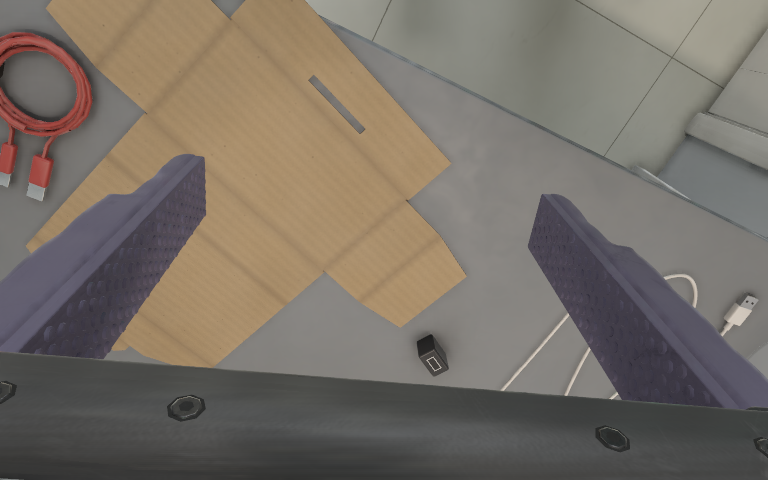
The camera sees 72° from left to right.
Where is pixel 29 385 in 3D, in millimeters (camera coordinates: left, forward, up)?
(47, 70, -19)

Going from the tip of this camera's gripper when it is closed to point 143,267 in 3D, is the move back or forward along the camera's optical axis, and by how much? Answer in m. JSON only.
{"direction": "back", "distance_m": 0.062}

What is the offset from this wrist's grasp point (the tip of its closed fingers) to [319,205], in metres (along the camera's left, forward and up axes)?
(0.048, 0.216, 0.013)

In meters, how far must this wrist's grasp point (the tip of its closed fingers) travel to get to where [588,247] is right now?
0.082

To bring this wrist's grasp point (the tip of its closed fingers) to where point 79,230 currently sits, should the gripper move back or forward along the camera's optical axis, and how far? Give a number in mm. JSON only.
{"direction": "back", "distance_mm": 75}

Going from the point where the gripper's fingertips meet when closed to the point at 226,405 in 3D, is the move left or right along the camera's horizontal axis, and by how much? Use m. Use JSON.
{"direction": "left", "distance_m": 0.017}

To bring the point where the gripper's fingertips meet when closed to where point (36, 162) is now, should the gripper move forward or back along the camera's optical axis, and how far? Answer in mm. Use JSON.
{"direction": "forward", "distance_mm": 188}

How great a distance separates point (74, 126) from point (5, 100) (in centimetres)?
4.7

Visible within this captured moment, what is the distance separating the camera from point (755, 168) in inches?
40.04

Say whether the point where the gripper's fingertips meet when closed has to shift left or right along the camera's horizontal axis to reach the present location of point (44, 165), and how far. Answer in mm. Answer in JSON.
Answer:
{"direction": "left", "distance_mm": 250}

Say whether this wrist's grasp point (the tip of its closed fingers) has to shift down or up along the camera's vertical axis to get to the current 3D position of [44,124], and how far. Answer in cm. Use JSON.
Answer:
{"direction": "up", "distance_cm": 6.9}

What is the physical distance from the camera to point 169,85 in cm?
38.0

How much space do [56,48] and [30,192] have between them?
116 millimetres

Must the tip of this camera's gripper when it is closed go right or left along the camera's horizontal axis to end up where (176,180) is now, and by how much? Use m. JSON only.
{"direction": "left", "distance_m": 0.063}

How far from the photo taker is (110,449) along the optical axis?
2.46 inches

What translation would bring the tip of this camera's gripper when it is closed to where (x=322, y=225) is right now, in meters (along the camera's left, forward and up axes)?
(0.046, 0.223, -0.002)

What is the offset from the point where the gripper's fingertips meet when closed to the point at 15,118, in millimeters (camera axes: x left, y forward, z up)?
(259, 171, 73)

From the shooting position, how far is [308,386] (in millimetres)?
76

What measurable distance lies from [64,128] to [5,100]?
42 millimetres

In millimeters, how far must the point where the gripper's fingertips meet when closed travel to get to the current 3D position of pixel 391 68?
206
